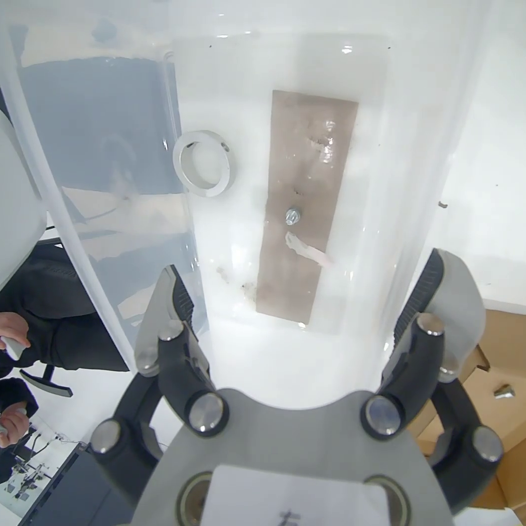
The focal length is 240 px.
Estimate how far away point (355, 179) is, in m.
0.180
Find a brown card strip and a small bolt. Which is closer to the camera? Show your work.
Brown card strip: at (309, 148), depth ≈ 17.5 cm
Small bolt: at (293, 216), depth ≈ 20.4 cm
Comparison: 17.5 < 20.4
Answer: brown card strip
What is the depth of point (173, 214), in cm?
21.2
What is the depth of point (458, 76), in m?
0.138
